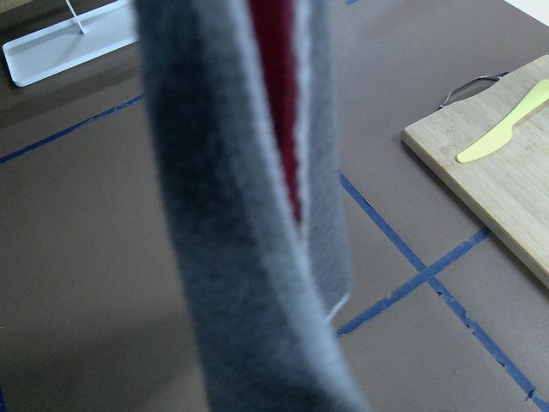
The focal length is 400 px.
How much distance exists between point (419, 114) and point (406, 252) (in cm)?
19.2

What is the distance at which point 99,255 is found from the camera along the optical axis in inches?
16.69

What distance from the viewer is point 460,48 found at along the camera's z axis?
55.1 centimetres

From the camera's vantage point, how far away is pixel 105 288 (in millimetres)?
404

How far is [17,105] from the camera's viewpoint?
555 millimetres

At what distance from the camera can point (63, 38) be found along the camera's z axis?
0.63 metres

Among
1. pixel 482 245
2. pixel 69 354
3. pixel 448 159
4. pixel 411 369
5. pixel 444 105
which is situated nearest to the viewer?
pixel 411 369

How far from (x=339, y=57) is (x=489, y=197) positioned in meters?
0.28

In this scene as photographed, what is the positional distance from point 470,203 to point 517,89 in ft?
0.59

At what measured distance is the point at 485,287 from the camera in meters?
0.38

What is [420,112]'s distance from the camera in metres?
0.50

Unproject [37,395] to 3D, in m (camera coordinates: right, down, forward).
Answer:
(-0.214, 0.172, 0.355)

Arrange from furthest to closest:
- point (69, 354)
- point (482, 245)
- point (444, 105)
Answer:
point (444, 105) > point (482, 245) > point (69, 354)

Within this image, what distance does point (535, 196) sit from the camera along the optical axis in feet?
1.34

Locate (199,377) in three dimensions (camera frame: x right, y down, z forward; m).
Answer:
(-0.068, 0.154, 0.355)

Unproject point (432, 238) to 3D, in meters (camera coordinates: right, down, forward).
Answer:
(0.162, 0.034, 0.409)

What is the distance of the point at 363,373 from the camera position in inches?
13.67

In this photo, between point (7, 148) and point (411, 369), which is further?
point (7, 148)

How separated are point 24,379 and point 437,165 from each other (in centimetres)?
46.5

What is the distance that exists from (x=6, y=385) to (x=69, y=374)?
0.192 ft

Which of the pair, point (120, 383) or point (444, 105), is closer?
point (120, 383)

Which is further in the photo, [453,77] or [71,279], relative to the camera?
[453,77]

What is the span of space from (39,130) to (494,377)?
1.933ft
